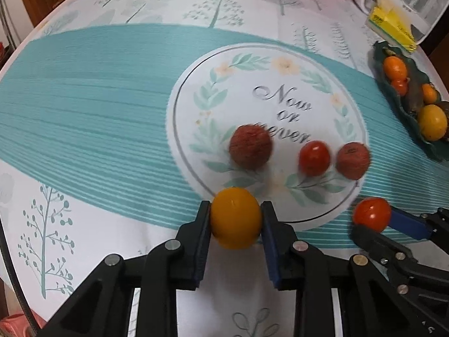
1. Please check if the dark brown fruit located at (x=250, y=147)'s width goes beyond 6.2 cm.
No.
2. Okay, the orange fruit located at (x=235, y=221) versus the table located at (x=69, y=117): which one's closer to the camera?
the orange fruit
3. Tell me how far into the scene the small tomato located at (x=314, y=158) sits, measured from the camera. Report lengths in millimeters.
The small tomato located at (x=314, y=158) sits about 139 mm away.
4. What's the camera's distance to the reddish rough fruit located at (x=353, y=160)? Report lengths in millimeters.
The depth is 141 mm.
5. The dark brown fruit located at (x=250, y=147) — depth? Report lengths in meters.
Estimated at 0.130 m.
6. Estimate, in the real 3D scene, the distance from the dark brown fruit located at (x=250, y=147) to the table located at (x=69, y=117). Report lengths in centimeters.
roughly 17.4 cm
